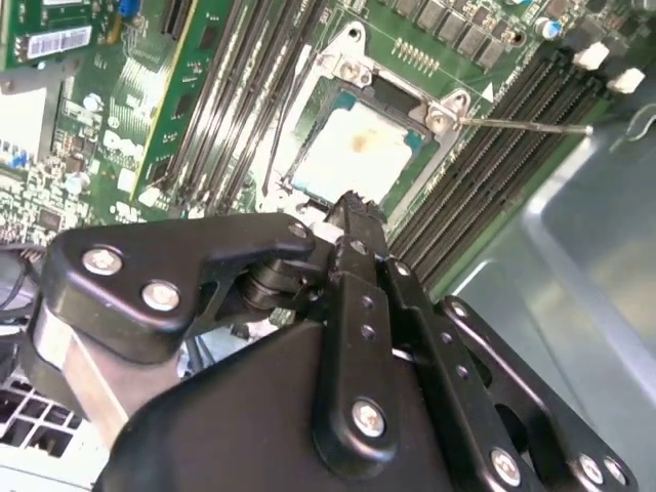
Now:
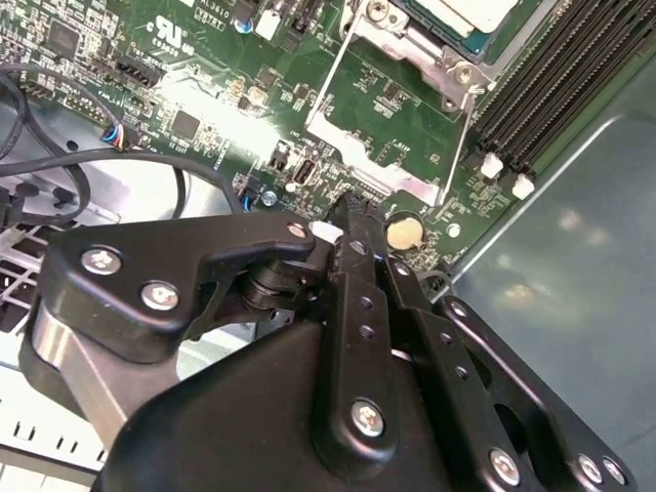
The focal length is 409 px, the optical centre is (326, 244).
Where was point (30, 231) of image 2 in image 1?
hidden
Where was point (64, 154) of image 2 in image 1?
hidden
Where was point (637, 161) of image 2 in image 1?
[493, 310]
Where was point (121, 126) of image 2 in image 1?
hidden
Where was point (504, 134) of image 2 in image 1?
hidden
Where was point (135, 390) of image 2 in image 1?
on the gripper
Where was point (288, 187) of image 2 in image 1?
hidden
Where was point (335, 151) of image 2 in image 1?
hidden
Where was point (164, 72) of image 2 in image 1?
hidden
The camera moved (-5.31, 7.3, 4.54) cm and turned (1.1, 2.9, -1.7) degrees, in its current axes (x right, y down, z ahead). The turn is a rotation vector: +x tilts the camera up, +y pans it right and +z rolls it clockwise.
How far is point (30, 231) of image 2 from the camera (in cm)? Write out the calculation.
Same point in image 1: hidden, so can't triangulate
Depth ≈ 20.3 cm
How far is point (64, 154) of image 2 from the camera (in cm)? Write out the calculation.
Same point in image 1: hidden, so can't triangulate
Depth ≈ 18.8 cm
